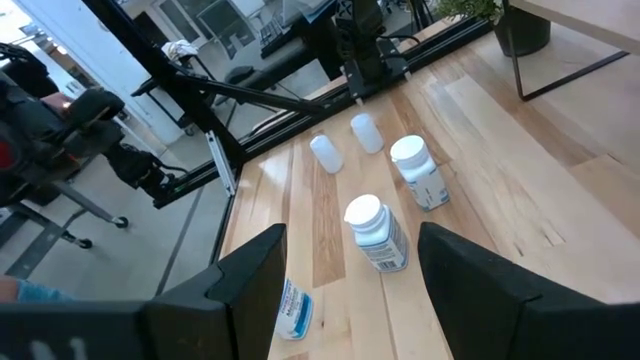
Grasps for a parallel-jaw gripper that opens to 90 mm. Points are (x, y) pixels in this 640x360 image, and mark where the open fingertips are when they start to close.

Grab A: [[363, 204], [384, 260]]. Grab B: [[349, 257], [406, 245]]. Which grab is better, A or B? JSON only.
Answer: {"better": "A", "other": "slips"}

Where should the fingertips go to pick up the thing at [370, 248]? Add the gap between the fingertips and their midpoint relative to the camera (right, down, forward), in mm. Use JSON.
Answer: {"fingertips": [[348, 236], [402, 220]], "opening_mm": 63, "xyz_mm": [56, 49, 349]}

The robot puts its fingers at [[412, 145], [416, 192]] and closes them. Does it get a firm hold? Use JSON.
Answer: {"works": true}

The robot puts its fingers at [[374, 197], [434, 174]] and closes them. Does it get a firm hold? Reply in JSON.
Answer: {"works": false, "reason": "slips"}

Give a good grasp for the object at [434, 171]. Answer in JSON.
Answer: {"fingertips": [[392, 178], [441, 155]]}

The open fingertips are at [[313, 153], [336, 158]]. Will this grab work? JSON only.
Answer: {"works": true}

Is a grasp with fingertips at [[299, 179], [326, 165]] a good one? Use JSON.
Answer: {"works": false, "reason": "misses"}

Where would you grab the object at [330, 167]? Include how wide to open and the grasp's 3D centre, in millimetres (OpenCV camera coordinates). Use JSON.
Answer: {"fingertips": [[307, 163], [345, 141]], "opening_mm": 74, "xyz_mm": [6, -52, 546]}

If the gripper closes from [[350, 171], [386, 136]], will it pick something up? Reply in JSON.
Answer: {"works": false, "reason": "misses"}

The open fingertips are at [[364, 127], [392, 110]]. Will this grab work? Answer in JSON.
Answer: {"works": false, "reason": "finger_hits_object"}

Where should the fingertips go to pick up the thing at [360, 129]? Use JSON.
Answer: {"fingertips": [[353, 142], [382, 125]]}

